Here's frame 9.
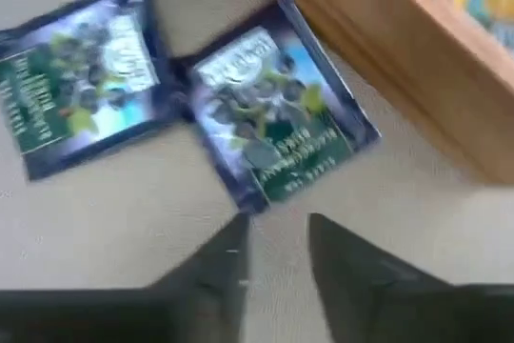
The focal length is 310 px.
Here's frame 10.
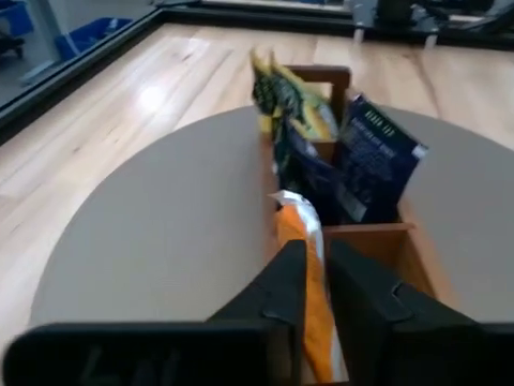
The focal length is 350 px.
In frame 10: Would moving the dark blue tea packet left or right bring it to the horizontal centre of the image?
Left
